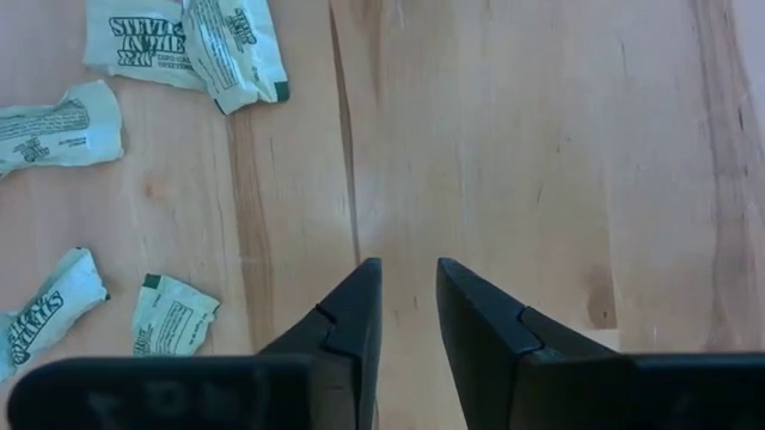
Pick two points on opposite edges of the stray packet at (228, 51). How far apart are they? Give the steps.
True span: about 3.0 cm
Opposite edges: (192, 60), (276, 41)
Span in the image = sqrt((276 - 192)^2 + (60 - 41)^2) = 86 px
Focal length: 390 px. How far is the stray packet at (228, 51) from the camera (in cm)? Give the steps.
Depth = focal length * true span / span in the image = 390 * 3.0 / 86 = 13.6 cm
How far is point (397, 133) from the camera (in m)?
0.137
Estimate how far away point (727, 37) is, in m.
0.123
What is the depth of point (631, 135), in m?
0.128
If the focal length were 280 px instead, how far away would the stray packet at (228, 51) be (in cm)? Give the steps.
Depth = focal length * true span / span in the image = 280 * 3.0 / 86 = 9.8 cm
